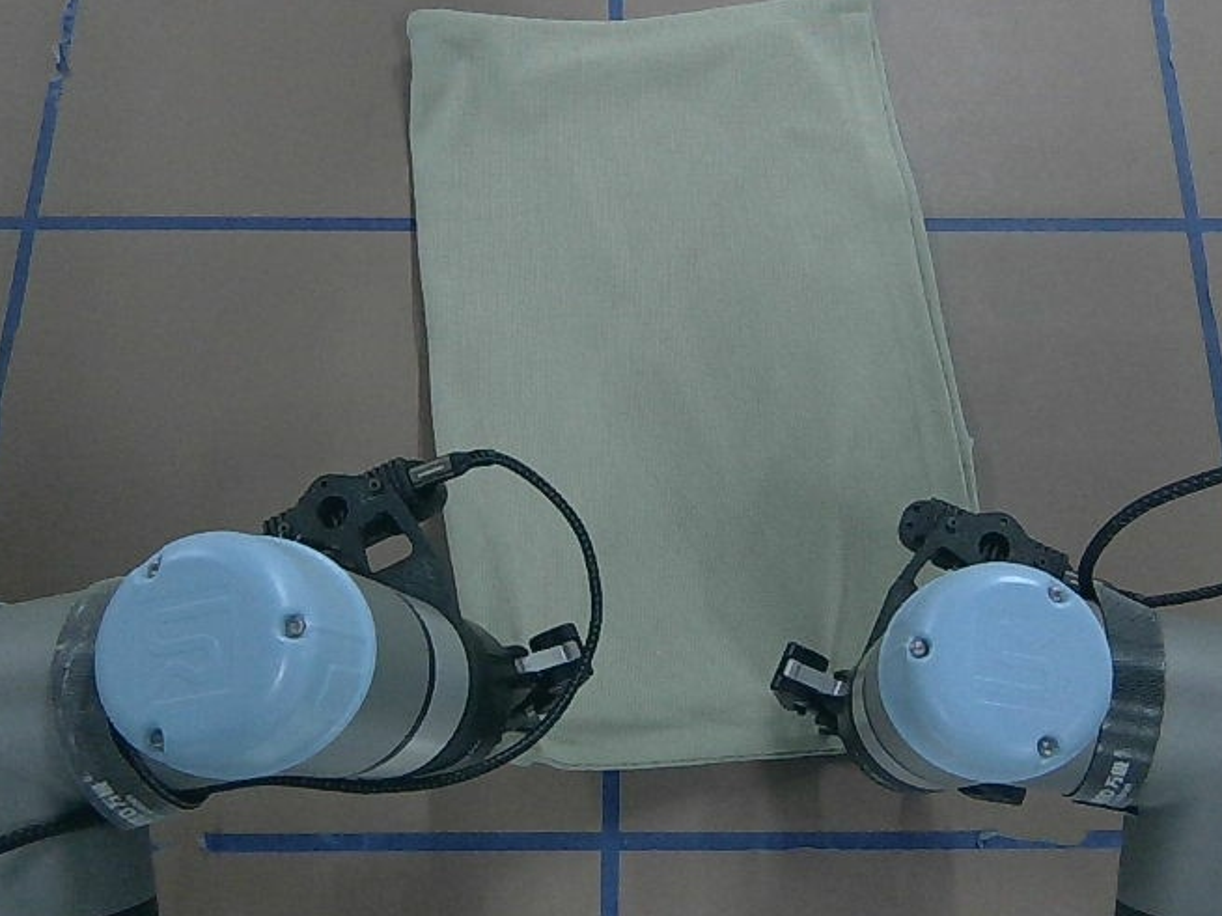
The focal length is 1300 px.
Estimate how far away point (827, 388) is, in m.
0.851
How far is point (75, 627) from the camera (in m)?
0.440
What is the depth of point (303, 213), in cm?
89.8
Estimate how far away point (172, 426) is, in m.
0.849
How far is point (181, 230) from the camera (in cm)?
89.3
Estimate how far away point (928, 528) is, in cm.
64.2
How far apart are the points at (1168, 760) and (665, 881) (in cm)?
36.3
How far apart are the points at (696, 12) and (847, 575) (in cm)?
42.3
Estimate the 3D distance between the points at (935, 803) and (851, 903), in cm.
7.6
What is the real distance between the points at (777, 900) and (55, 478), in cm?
51.5
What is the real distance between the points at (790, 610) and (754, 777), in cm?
10.0
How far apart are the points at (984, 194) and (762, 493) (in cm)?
26.9
